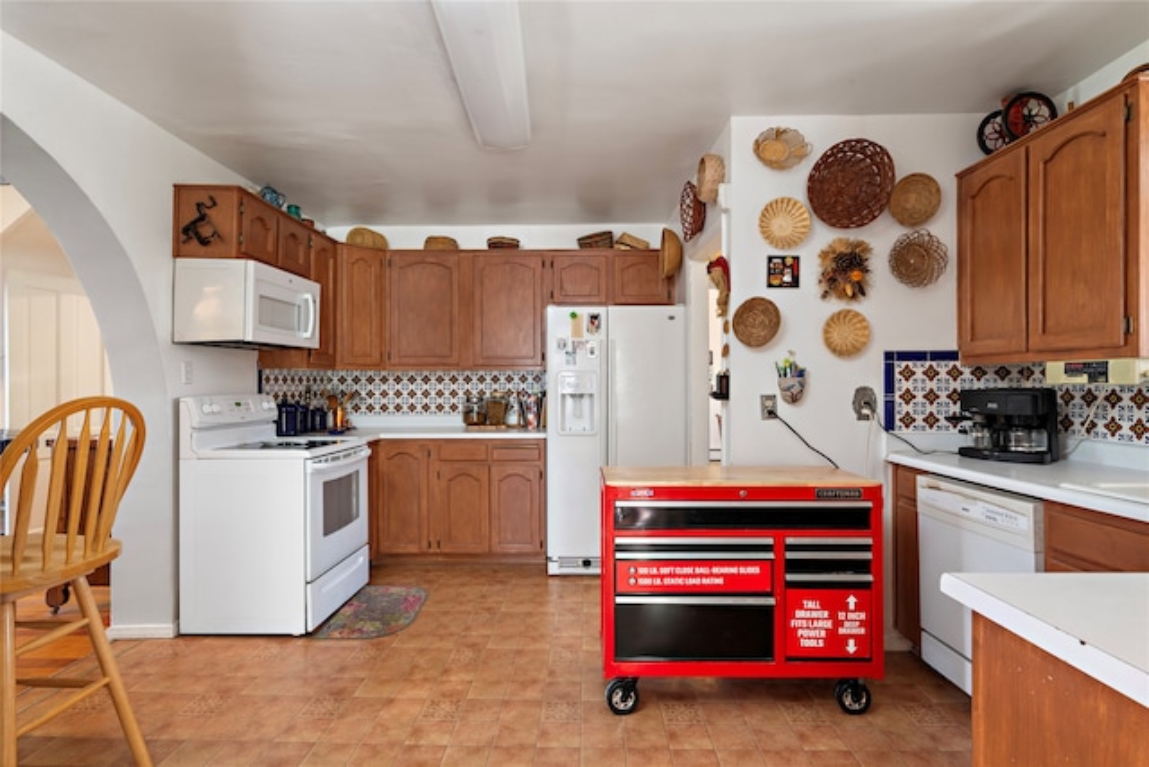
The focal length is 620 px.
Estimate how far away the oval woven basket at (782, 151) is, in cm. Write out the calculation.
Opposite edges: (752, 148), (811, 148)
Actual size ≈ 27.1 cm
Size in pixels = 811 − 752 = 59 px
Depth = focal length × actual size / size in pixels = 620 × 27.1 / 59 = 284.8 cm
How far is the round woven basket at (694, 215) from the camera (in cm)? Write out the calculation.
Opposite edges: (689, 180), (689, 242)
Actual size ≈ 35.7 cm
Size in pixels = 242 − 180 = 62 px
Depth = focal length × actual size / size in pixels = 620 × 35.7 / 62 = 357.0 cm
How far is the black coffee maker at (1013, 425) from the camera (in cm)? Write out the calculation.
Opposite edges: (952, 418), (1058, 417)
Actual size ≈ 41.1 cm
Size in pixels = √((1058 − 952)² + (418 − 417)²) = 106 px
Depth = focal length × actual size / size in pixels = 620 × 41.1 / 106 = 240.4 cm
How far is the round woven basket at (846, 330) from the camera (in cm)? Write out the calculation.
Opposite edges: (821, 333), (871, 333)
Actual size ≈ 22.9 cm
Size in pixels = 871 − 821 = 50 px
Depth = focal length × actual size / size in pixels = 620 × 22.9 / 50 = 284.0 cm
